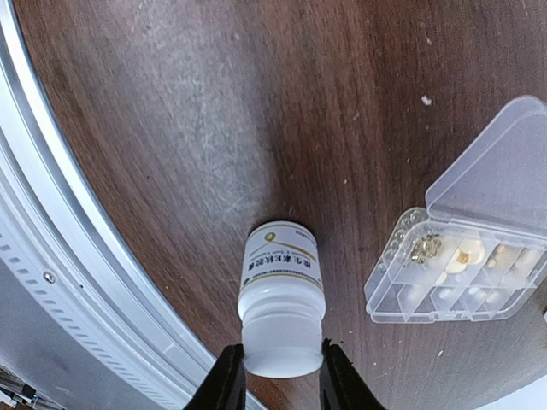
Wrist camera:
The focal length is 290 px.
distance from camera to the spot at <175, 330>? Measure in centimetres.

18.0

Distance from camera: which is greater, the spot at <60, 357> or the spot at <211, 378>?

spot at <60, 357>

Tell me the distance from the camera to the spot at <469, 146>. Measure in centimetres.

10.9

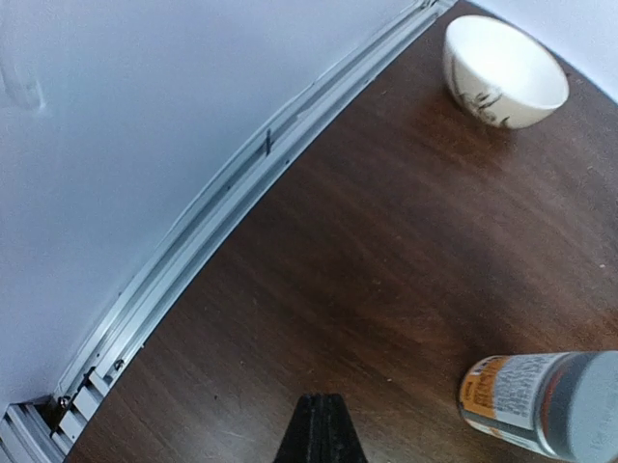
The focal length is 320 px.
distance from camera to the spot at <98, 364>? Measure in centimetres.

19.7

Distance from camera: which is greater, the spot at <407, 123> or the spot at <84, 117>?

spot at <407, 123>

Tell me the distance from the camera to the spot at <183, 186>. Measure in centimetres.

23.8

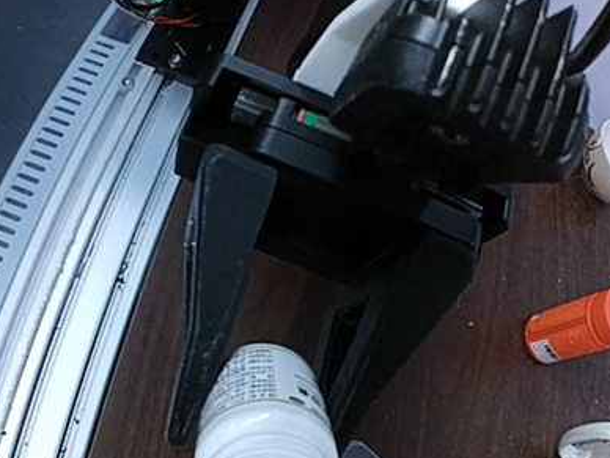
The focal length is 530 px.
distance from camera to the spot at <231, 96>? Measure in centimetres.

14.8

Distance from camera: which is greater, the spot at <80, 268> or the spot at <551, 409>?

spot at <551, 409>

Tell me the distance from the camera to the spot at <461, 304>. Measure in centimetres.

48.0

